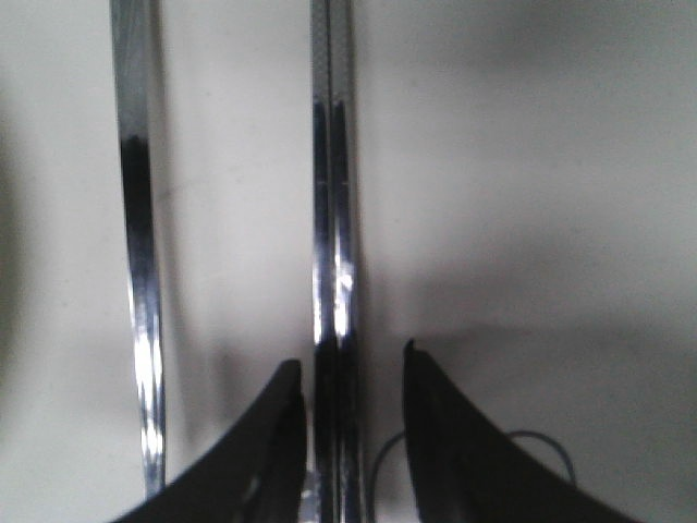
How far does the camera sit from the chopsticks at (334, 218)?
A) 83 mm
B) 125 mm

B

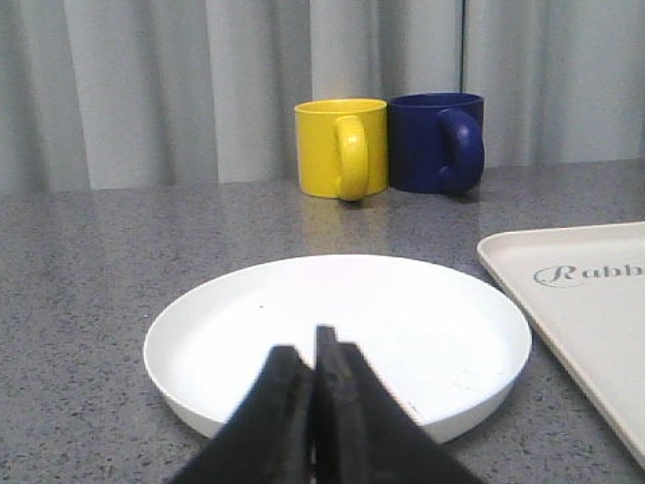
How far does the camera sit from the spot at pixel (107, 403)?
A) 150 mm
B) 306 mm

B

